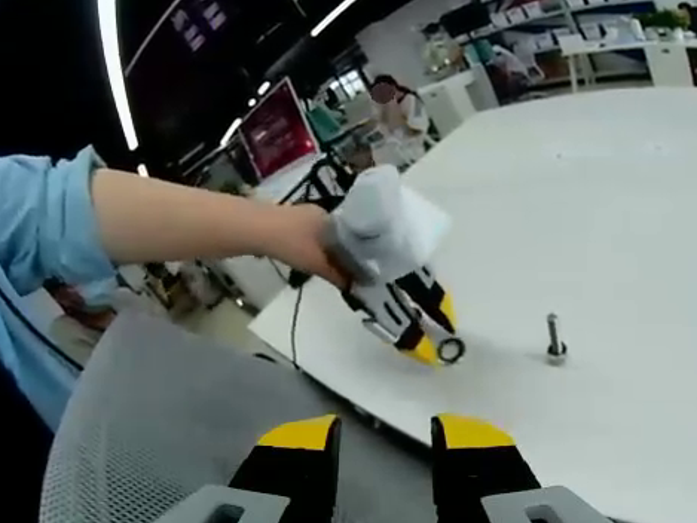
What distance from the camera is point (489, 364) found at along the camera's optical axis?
0.281 m

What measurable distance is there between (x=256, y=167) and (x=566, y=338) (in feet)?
3.503

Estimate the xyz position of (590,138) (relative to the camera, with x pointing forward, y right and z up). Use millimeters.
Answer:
(508, 530, 287)

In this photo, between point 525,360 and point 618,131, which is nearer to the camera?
point 525,360

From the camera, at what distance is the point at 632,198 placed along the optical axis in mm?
316

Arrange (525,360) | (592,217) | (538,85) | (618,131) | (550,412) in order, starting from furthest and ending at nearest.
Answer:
(538,85) → (618,131) → (592,217) → (525,360) → (550,412)

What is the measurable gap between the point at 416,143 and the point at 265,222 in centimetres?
236.1

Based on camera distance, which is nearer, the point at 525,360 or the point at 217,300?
the point at 525,360

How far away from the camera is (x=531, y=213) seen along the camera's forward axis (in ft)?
1.423

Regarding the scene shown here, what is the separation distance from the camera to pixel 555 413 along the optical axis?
19.9 cm

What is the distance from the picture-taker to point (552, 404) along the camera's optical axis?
20.7 centimetres

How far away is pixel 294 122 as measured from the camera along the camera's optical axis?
808 mm

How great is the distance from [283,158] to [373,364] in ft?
2.441

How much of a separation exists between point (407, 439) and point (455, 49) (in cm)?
472.4

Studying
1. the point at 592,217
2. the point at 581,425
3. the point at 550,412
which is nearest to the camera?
the point at 581,425

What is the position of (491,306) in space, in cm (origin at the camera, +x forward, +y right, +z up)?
(34.0, 16.7, -5.2)

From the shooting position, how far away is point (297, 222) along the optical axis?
0.865 feet

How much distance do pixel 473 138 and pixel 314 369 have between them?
830 millimetres

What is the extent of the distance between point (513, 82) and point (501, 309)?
14.488 ft

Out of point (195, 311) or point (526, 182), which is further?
point (195, 311)

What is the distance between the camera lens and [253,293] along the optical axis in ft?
8.358

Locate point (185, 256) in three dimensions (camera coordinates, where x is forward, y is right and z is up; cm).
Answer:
(25.1, -14.4, 0.6)

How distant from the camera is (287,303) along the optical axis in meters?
0.658
